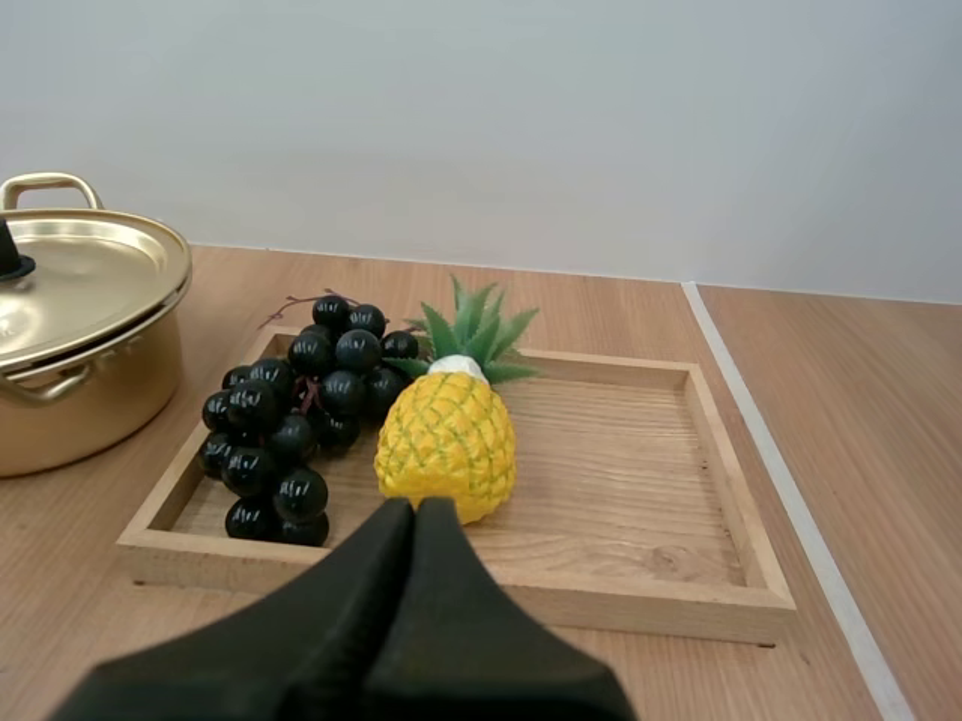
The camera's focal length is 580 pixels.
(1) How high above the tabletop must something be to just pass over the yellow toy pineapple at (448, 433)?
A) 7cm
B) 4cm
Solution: A
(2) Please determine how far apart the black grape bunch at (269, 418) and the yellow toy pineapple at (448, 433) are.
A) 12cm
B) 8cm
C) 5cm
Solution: B
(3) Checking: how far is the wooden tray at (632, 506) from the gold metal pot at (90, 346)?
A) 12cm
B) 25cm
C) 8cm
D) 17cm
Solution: B
